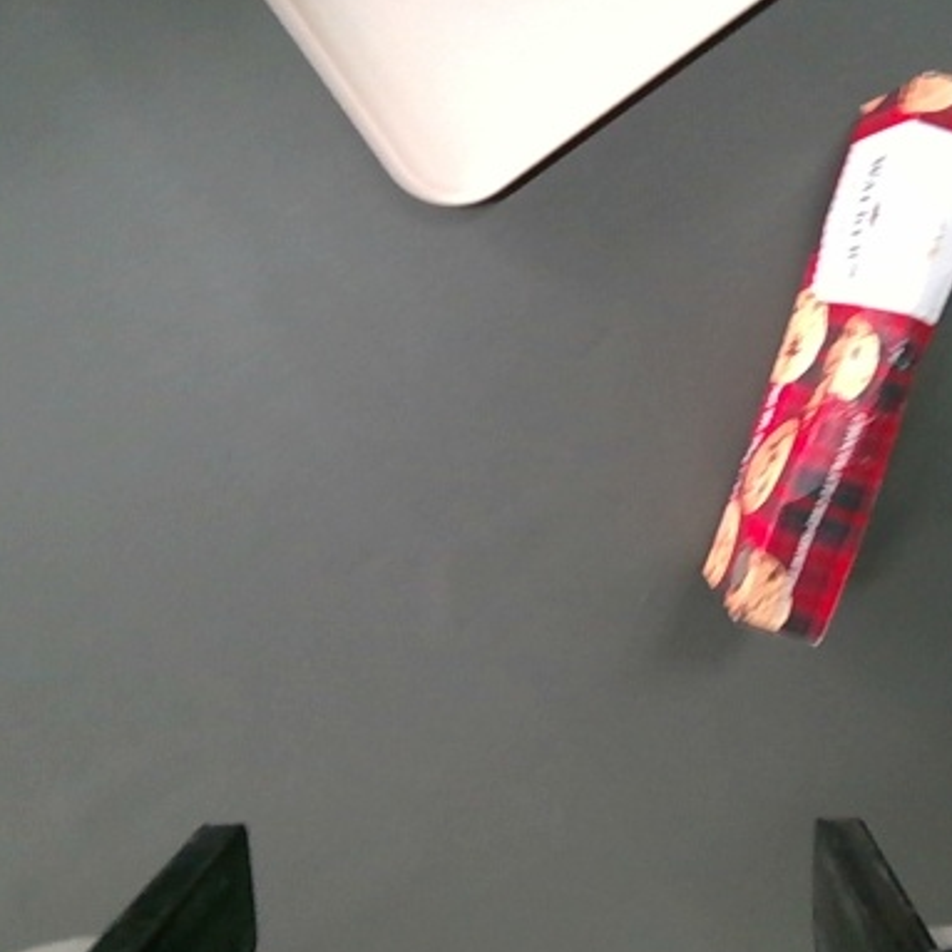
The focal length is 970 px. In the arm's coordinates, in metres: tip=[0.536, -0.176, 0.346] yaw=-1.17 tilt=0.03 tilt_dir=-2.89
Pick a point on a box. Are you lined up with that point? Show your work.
Box: at (863, 354)
Going straight down, the gripper lands at: (571, 489)
Gap right in the picture ≈ 0.119 m
Gap up in the picture ≈ 0.069 m
Picture right, in the arm's axes = (cos(yaw), sin(yaw)) = (cos(-1.17), sin(-1.17)) = (0.390, -0.921)
Picture up, in the arm's axes = (-sin(yaw), cos(yaw)) = (0.921, 0.390)
Move = gap right × picture right + gap up × picture up = 0.119 × (0.390, -0.921) + 0.069 × (0.921, 0.390) = (0.110, -0.083) m
Target = tip + move = (0.536, -0.176) + (0.110, -0.083) = (0.646, -0.259) m
Length of the move = √(0.110² + (-0.083)²) = 0.138 m
Lined up (within 0.02 m)? 0.138 ≥ 0.02, so no
